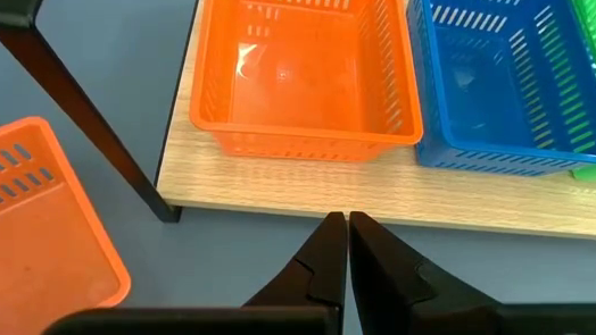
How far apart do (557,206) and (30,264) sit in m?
0.336

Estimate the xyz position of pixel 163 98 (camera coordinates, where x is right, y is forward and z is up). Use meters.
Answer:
(-0.101, 0.284, 0.052)

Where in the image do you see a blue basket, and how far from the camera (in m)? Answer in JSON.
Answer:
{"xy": [513, 69], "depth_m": 0.281}

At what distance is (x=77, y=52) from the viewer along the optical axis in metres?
0.291

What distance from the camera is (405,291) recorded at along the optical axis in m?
0.060

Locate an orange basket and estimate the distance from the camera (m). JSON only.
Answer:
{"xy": [304, 64], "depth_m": 0.262}

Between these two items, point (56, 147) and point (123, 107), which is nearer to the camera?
point (56, 147)

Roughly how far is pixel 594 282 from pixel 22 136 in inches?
15.45

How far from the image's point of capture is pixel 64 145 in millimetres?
258

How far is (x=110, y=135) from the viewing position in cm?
13.6

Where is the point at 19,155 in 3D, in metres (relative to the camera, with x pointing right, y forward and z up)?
(-0.154, 0.213, 0.007)

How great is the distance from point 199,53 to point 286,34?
103 millimetres

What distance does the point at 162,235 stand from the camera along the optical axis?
24.1cm

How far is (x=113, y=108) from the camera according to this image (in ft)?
0.902

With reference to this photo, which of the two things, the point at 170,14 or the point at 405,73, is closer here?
the point at 405,73

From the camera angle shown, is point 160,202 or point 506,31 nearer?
point 160,202

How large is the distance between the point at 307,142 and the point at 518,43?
210 millimetres

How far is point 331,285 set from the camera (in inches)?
2.50

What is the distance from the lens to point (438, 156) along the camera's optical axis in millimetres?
205
